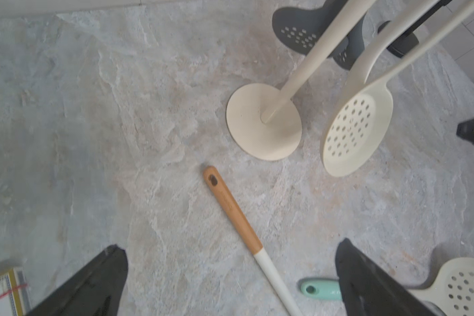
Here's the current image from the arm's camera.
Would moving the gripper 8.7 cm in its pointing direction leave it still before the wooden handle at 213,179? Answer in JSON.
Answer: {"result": true}
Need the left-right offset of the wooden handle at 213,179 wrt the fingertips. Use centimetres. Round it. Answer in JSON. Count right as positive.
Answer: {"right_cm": -3}
